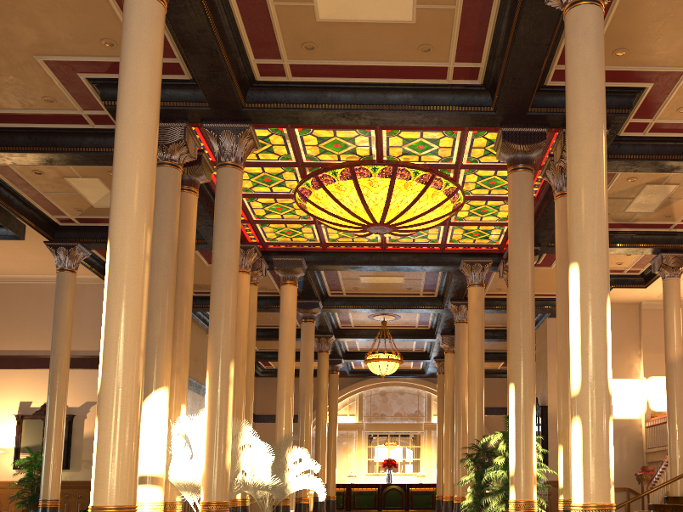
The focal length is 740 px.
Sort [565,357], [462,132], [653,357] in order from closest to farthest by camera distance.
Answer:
1. [565,357]
2. [462,132]
3. [653,357]

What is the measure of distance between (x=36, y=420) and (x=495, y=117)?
13437 mm

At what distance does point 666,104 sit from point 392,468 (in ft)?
66.3

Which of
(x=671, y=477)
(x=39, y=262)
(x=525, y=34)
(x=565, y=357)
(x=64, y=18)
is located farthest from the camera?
(x=39, y=262)

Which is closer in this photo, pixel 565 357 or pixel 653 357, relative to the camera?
pixel 565 357

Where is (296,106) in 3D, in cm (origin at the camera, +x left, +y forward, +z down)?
(58, 1014, -187)

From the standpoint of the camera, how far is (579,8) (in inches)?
273

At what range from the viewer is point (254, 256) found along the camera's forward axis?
1529 centimetres

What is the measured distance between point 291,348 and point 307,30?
304 inches

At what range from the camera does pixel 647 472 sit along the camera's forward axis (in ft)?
49.7

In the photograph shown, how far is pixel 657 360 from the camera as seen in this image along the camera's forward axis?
64.0 feet

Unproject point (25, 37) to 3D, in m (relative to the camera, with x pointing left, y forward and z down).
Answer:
(3.60, 9.55, -2.40)

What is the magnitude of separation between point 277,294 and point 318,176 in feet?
25.7

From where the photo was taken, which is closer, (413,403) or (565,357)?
(565,357)

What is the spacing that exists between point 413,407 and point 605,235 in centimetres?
2530

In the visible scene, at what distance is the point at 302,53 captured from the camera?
31.2 feet

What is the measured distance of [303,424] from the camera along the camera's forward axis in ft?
59.8

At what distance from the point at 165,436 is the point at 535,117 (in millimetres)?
6303

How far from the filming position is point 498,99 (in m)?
9.67

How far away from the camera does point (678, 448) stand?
13618 mm

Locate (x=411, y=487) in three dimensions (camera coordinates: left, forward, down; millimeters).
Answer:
(-2691, 26834, 8670)

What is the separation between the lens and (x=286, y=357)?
50.2 feet

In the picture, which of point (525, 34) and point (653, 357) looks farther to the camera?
point (653, 357)
